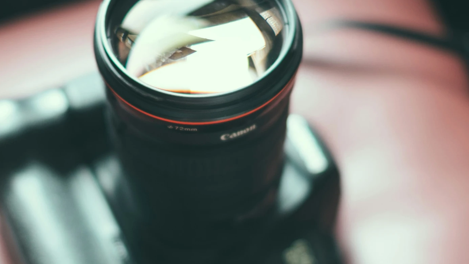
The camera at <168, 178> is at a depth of 37.5 centimetres.
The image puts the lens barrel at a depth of 36.5 centimetres.
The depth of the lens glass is 37.6 centimetres.
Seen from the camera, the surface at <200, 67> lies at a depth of 37.1 centimetres.
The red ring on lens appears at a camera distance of 34.4 centimetres.
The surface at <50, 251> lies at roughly 40.9 centimetres from the camera.
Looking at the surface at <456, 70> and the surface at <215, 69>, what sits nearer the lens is the surface at <215, 69>.
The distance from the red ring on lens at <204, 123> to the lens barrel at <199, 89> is 2.6 centimetres.
